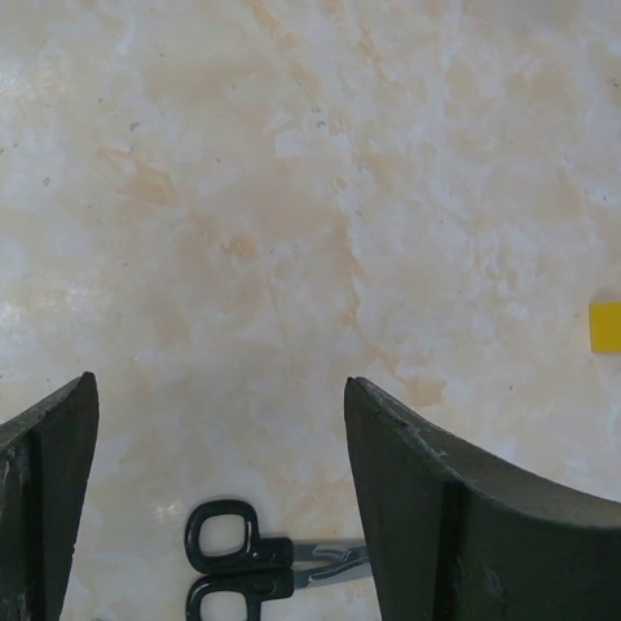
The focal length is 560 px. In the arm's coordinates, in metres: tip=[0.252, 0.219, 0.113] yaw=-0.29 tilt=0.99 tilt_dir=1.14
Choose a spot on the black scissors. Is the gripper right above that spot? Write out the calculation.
Black scissors: pixel (252, 572)
Where the gripper would land: (175, 384)
Offset right in the picture ~ 0.035 m
Offset up in the picture ~ -0.082 m
Picture right, in the arm's axes = (cos(yaw), sin(yaw)) = (cos(-0.29), sin(-0.29)) = (0.958, -0.286)
Picture up, in the arm's axes = (-sin(yaw), cos(yaw)) = (0.286, 0.958)
Move = offset right * picture right + offset up * picture up = 0.035 * (0.958, -0.286) + (-0.082) * (0.286, 0.958) = (0.010, -0.089) m
New position = tip + move = (0.252, 0.219) + (0.010, -0.089) = (0.262, 0.130) m
Length of the move = sqrt(0.010**2 + (-0.089)**2) = 0.090 m
Lined up (within 0.02 m)? 0.090 >= 0.02, so no
